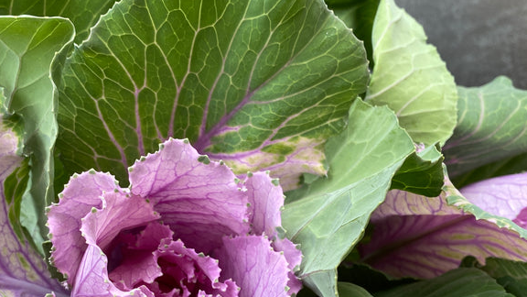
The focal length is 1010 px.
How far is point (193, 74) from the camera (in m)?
0.299
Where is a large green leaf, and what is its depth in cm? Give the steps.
Position in the image: (212, 73)
Edges: (61, 95), (363, 51)
Size in pixels = sqrt((363 - 61)^2 + (95 - 51)^2) = 305 px
Physical size ≈ 9.0 cm
Depth = focal length * physical size / size in pixels = 1010 * 9.0 / 305 = 29.8 cm
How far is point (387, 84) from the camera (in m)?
0.346
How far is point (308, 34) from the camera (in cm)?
29.8
